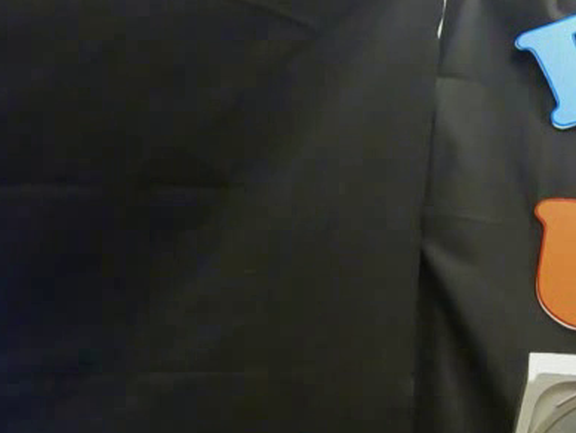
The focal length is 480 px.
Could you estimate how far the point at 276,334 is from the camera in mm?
841

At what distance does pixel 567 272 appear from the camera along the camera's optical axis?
850mm

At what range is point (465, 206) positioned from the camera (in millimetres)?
1009

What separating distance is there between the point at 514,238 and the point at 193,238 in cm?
66.8

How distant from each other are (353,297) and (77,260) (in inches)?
21.28

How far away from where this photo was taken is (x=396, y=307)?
979 millimetres

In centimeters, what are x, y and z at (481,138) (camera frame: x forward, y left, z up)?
(102.3, -43.4, 21.7)

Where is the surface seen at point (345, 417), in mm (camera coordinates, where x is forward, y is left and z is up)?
(892, -97, -464)

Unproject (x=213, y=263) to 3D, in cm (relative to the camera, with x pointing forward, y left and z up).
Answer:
(79.5, 12.7, -8.3)

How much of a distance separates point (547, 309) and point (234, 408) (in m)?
0.679

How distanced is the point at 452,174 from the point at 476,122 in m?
0.157

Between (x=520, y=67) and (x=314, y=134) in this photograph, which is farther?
(x=520, y=67)

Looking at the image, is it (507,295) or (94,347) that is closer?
(94,347)

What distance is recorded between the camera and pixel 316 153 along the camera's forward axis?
0.903 meters

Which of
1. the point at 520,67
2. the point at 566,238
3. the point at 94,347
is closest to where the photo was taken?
the point at 94,347

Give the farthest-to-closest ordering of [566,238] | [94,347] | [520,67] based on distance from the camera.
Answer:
[520,67] > [566,238] > [94,347]

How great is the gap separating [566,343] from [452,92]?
0.726 m

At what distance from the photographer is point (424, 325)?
1022mm

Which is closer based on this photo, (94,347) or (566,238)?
(94,347)

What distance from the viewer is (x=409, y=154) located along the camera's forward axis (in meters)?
1.023

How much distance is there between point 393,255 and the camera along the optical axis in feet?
3.228

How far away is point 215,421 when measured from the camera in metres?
0.762

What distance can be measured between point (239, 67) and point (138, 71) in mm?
190
